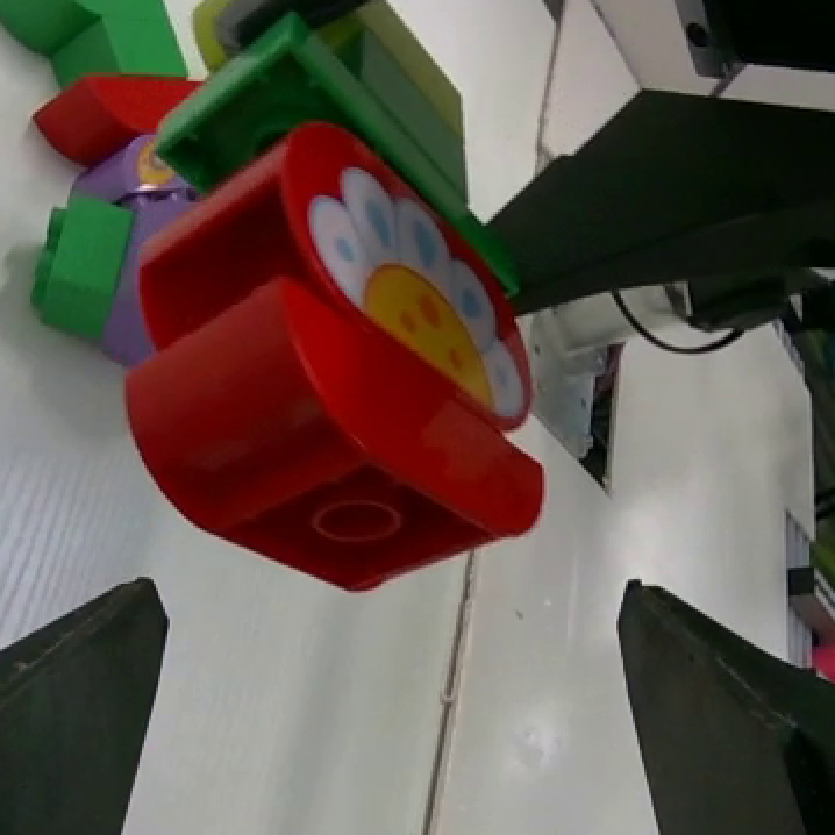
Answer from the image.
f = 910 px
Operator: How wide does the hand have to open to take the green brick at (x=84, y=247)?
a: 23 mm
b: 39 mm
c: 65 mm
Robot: a: 23 mm
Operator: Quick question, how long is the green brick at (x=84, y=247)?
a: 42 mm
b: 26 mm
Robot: a: 42 mm
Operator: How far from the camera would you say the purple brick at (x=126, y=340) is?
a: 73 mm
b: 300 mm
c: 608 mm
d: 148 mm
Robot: b: 300 mm
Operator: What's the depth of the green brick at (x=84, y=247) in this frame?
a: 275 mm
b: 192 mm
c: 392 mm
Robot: a: 275 mm
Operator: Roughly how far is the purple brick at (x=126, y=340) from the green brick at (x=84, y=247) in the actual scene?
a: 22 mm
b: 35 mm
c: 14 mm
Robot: b: 35 mm
